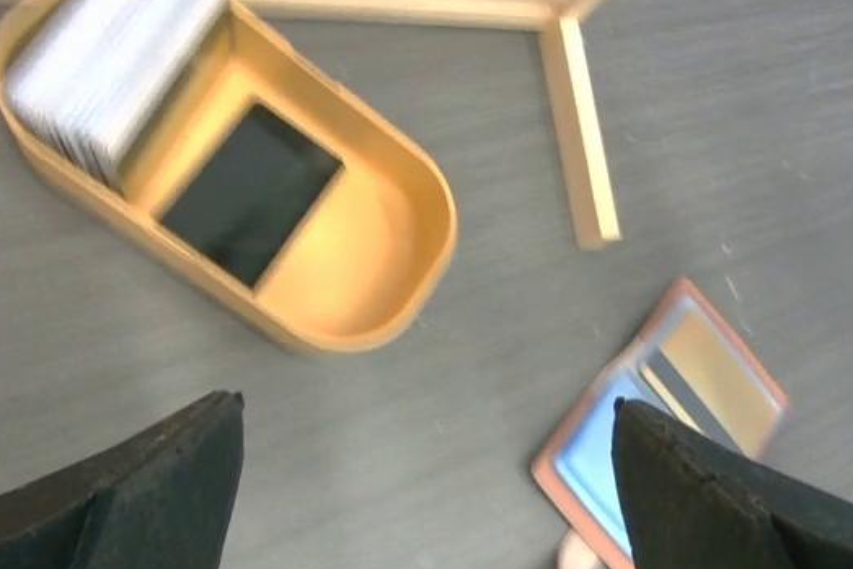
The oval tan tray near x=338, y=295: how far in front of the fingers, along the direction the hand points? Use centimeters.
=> about 13.8 centimeters
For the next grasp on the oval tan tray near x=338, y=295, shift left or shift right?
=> left
